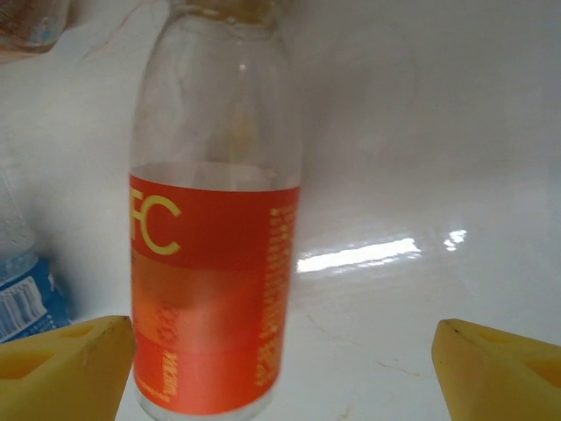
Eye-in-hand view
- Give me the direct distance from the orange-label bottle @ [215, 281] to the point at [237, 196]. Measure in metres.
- 0.025 m
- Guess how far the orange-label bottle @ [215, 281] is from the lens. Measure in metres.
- 0.098 m
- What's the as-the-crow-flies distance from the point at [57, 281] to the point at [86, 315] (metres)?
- 0.023 m
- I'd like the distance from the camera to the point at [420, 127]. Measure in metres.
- 0.129 m
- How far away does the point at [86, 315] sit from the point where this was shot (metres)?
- 0.177 m
